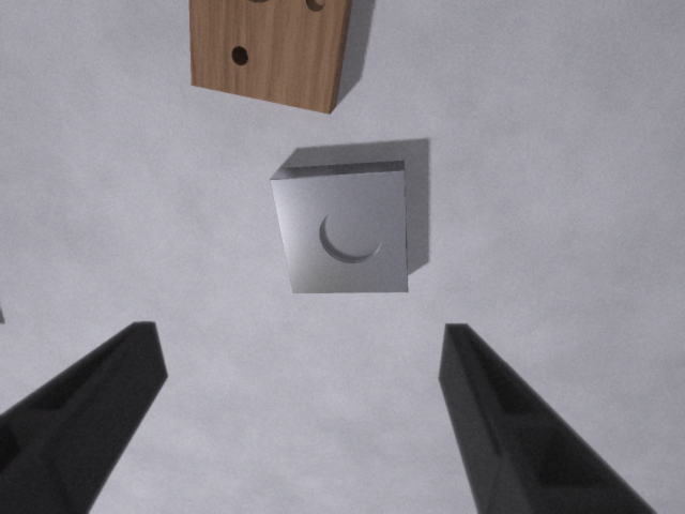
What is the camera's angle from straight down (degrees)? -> 31 deg
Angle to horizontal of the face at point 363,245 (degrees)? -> 0 deg
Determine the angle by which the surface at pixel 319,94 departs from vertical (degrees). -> 90 deg
